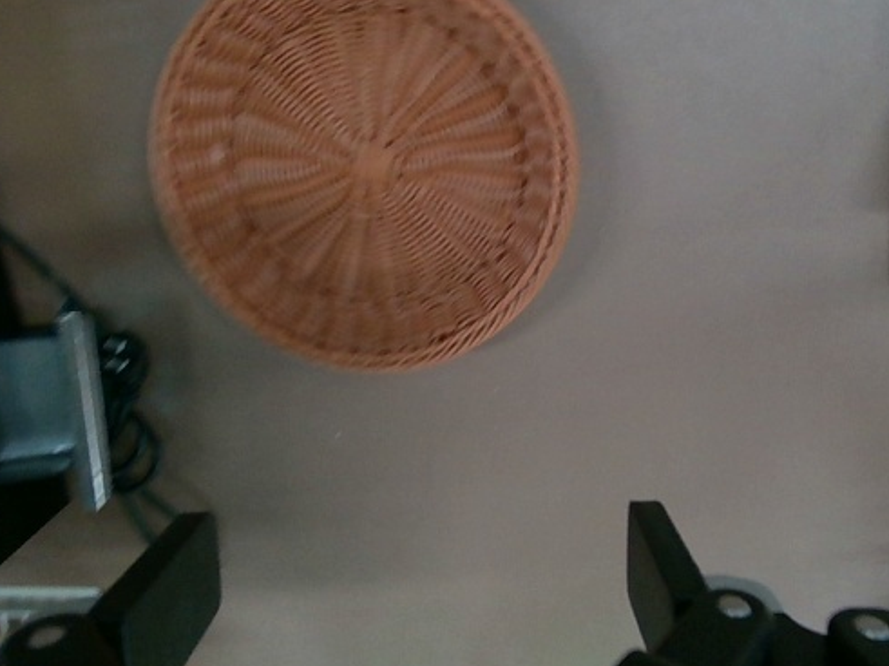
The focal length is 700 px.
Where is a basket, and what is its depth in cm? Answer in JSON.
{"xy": [364, 160], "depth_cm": 51.9}
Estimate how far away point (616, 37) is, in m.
0.508
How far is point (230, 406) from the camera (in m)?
0.587
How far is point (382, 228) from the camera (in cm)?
53.3
